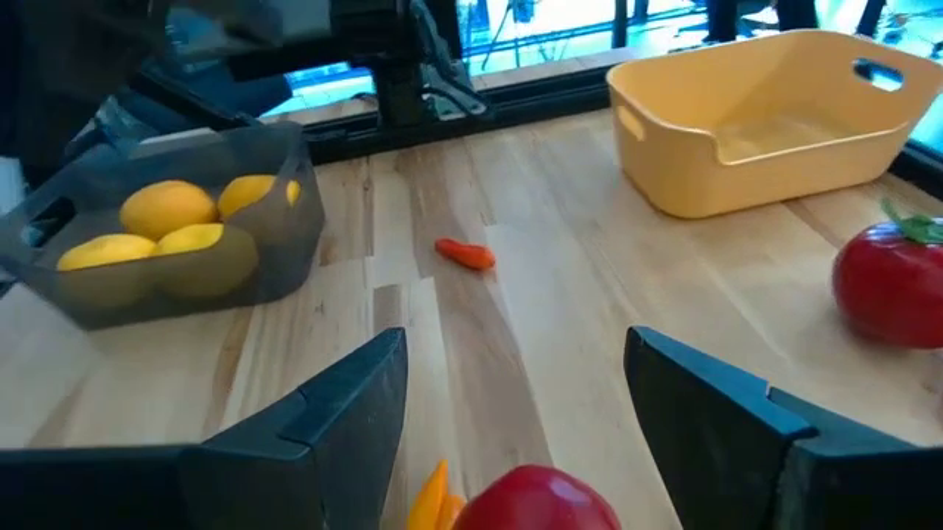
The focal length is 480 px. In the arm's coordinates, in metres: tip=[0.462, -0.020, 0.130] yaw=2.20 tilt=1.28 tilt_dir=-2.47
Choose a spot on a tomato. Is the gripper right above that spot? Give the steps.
Tomato: at (538, 499)
Spot straight below the gripper: (544, 510)
Gap right in the image: about -0.001 m
Gap up in the image: about 0.004 m
Image right, in the arm's axes = (cos(yaw), sin(yaw)) = (cos(2.20), sin(2.20)) = (-0.589, 0.808)
Image up, in the arm's axes = (-sin(yaw), cos(yaw)) = (-0.808, -0.589)
Move = gap right * image right + gap up * image up = -0.001 * (-0.589, 0.808) + 0.004 * (-0.808, -0.589) = (-0.003, -0.003) m
Target = tip + move = (0.462, -0.020) + (-0.003, -0.003) = (0.459, -0.023) m
Length of the move = sqrt((-0.003)^2 + (-0.003)^2) = 0.004 m
Lined up (within 0.02 m)? 0.004 < 0.02, so yes
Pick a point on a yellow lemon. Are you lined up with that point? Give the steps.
Yellow lemon: at (168, 205)
Spot straight below the gripper: (544, 510)
Gap right in the image: about -0.262 m
Gap up in the image: about 0.239 m
Image right, in the arm's axes = (cos(yaw), sin(yaw)) = (cos(2.20), sin(2.20)) = (-0.589, 0.808)
Image up, in the arm's axes = (-sin(yaw), cos(yaw)) = (-0.808, -0.589)
Move = gap right * image right + gap up * image up = -0.262 * (-0.589, 0.808) + 0.239 * (-0.808, -0.589) = (-0.039, -0.352) m
Target = tip + move = (0.462, -0.020) + (-0.039, -0.352) = (0.423, -0.372) m
Length of the move = sqrt((-0.039)^2 + (-0.352)^2) = 0.354 m
Lined up (within 0.02 m)? 0.354 >= 0.02, so no
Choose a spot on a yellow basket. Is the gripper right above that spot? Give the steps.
Yellow basket: at (755, 124)
Spot straight below the gripper: (544, 510)
Gap right in the image: about 0.229 m
Gap up in the image: about 0.353 m
Image right, in the arm's axes = (cos(yaw), sin(yaw)) = (cos(2.20), sin(2.20)) = (-0.589, 0.808)
Image up, in the arm's axes = (-sin(yaw), cos(yaw)) = (-0.808, -0.589)
Move = gap right * image right + gap up * image up = 0.229 * (-0.589, 0.808) + 0.353 * (-0.808, -0.589) = (-0.420, -0.023) m
Target = tip + move = (0.462, -0.020) + (-0.420, -0.023) = (0.042, -0.043) m
Length of the move = sqrt((-0.420)^2 + (-0.023)^2) = 0.421 m
Lined up (within 0.02 m)? 0.421 >= 0.02, so no
